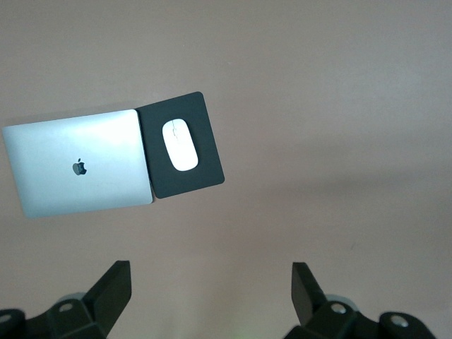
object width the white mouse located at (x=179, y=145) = 6 cm
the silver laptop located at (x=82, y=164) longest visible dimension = 30 cm
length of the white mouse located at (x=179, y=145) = 11 cm
